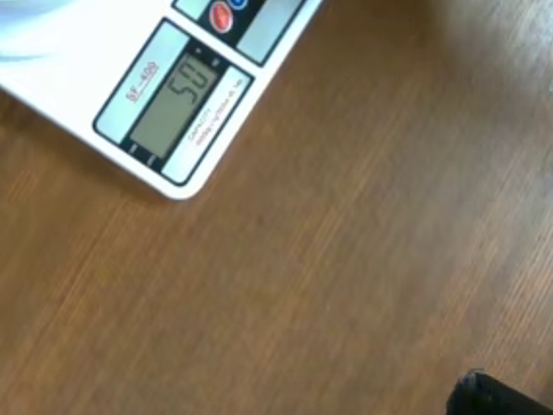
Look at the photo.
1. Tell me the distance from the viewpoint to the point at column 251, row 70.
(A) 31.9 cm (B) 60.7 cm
A
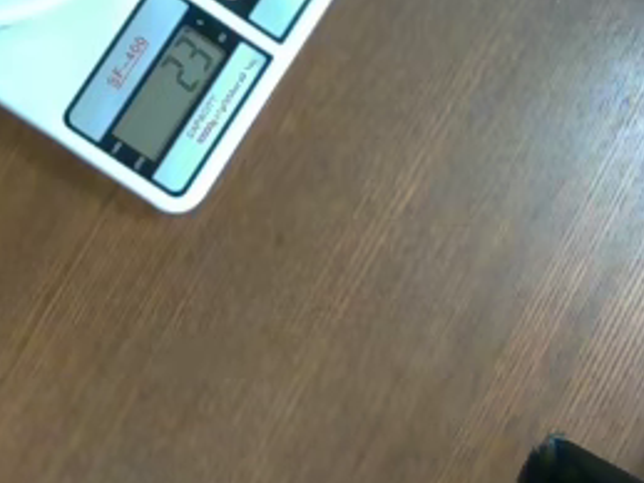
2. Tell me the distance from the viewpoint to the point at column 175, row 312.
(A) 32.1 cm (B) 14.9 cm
A
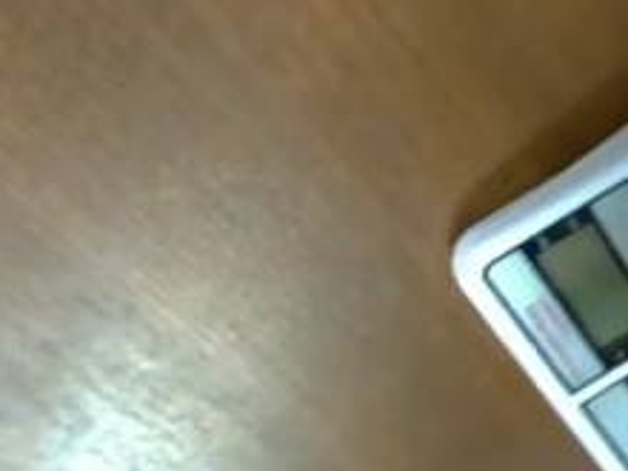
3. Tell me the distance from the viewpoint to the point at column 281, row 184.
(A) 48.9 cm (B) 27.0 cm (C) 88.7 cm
B
